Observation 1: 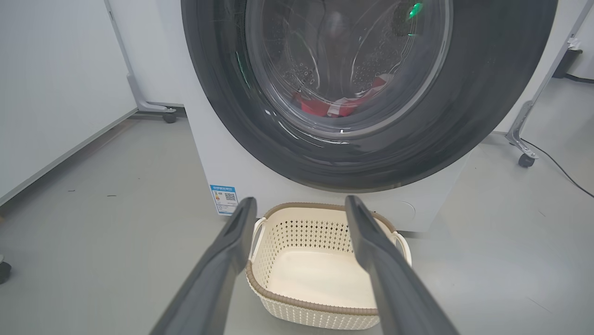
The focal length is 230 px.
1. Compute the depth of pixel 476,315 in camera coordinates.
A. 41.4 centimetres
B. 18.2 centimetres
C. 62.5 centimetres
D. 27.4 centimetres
A
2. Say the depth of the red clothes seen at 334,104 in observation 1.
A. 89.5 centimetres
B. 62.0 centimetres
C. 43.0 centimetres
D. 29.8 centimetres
C
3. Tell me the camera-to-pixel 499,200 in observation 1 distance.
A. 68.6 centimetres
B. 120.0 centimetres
A
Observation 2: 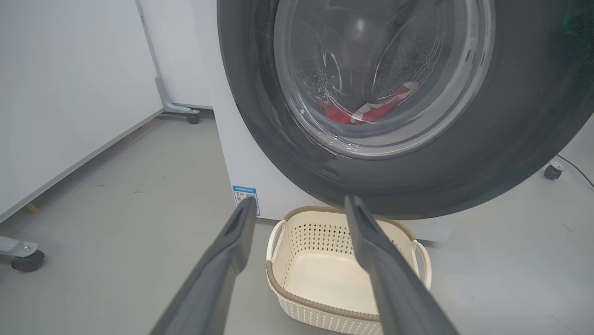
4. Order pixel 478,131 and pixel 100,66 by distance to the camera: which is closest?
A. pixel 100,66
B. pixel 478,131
B
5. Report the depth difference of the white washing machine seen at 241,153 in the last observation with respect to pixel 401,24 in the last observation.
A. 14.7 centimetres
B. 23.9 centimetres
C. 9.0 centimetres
A
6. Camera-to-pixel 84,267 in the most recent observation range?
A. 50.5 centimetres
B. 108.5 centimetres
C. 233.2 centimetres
A
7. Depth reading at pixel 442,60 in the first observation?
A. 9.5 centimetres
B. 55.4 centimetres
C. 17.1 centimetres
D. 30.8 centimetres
D
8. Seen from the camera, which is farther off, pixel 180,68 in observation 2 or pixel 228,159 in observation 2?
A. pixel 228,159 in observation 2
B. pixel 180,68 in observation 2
B
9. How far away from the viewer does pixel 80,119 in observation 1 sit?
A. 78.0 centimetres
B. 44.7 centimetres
A
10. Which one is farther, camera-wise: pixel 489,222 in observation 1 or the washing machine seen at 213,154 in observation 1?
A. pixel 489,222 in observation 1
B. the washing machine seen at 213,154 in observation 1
A
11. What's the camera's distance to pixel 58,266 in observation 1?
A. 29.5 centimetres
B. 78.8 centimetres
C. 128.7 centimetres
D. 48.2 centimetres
D
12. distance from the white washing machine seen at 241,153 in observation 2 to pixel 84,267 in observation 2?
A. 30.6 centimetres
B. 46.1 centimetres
B
